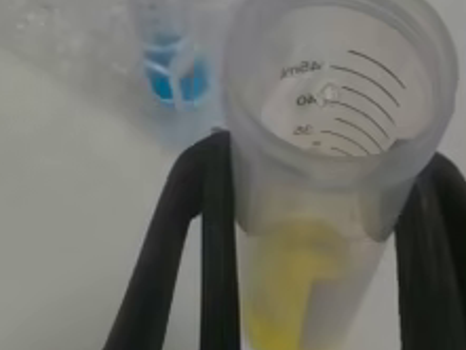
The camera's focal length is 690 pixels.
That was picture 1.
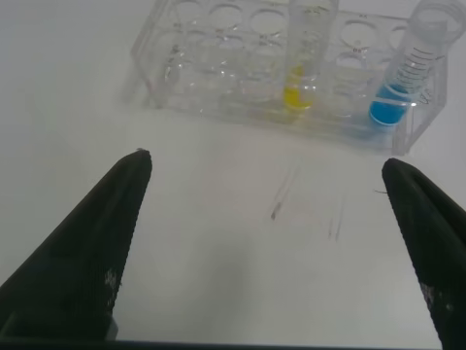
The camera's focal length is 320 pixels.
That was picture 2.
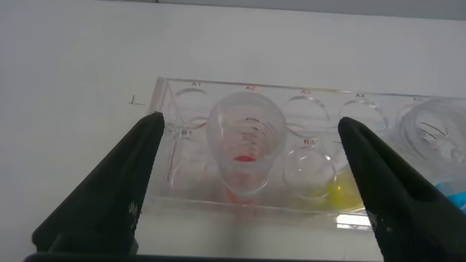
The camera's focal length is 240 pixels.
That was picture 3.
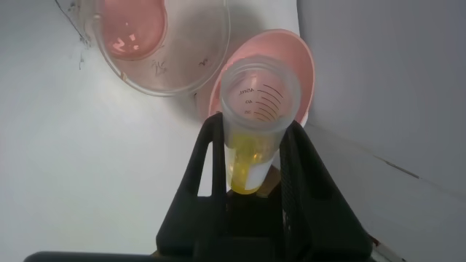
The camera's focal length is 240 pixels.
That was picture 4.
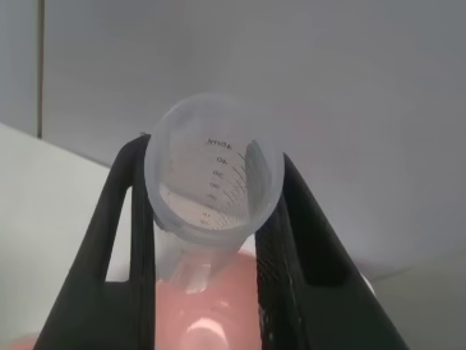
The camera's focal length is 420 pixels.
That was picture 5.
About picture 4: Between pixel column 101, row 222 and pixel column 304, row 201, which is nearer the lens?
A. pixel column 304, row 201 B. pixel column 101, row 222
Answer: A.
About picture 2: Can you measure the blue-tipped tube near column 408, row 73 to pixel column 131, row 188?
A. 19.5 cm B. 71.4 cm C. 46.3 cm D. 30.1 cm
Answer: A.
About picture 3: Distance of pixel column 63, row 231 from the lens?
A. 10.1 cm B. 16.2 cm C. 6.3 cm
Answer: C.
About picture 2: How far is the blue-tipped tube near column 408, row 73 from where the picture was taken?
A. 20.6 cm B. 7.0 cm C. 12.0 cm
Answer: A.
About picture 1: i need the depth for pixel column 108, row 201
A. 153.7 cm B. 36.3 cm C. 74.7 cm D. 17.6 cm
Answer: B.
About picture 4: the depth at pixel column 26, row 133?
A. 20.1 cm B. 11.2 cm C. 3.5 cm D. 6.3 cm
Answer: A.
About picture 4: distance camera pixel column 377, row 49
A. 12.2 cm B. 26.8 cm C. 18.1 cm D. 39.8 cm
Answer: B.
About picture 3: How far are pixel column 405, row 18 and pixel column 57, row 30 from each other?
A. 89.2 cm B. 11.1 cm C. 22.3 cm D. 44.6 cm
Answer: D.
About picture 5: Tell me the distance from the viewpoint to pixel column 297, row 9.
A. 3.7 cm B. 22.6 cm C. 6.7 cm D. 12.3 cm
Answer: B.
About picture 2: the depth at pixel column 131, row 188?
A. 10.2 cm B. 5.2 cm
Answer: A.
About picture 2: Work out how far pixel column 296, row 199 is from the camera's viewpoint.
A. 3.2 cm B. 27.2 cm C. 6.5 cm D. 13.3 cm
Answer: B.
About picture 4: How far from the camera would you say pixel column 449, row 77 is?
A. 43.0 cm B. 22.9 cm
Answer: B.
